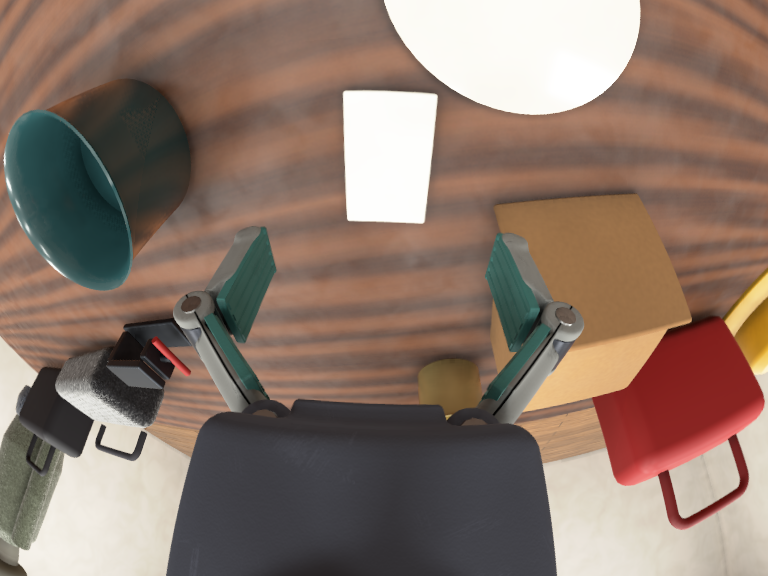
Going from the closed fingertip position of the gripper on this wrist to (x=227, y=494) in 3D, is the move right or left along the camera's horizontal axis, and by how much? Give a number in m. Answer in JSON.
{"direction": "left", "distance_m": 0.026}

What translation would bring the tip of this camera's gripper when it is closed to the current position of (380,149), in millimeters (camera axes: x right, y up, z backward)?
(-1, 77, -66)

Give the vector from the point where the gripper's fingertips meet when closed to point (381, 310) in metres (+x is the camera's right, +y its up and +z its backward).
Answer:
(-0.001, -0.039, -0.184)

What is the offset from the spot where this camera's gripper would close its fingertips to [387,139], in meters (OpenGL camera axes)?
(0.004, 0.082, -0.061)

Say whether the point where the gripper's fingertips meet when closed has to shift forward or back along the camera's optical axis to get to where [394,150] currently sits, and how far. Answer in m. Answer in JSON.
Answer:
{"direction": "forward", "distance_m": 0.066}

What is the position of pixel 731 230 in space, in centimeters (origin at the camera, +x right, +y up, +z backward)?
(42.2, 7.0, -21.7)

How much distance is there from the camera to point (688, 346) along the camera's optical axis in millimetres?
298

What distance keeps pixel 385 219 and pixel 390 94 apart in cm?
9.5

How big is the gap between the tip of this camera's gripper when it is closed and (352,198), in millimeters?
107

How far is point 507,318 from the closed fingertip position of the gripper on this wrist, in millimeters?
60

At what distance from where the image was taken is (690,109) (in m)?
0.147

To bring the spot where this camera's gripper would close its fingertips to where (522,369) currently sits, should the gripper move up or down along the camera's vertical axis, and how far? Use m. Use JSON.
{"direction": "down", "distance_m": 0.038}

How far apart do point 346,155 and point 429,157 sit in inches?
2.23

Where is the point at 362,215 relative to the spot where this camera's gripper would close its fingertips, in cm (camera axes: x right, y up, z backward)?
(-1.5, 3.9, -10.3)

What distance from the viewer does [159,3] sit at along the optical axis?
11.6 cm

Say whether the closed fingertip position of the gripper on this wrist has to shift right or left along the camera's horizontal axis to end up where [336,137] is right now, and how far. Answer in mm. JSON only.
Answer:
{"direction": "left", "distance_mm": 31}

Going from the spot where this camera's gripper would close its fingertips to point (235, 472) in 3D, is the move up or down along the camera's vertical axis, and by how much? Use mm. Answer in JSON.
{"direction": "down", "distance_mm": 49}

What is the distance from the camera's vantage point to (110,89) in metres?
0.128

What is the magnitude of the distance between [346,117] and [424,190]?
2.99 inches

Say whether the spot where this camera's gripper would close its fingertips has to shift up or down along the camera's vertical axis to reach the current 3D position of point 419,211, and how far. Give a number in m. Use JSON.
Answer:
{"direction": "up", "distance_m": 0.041}
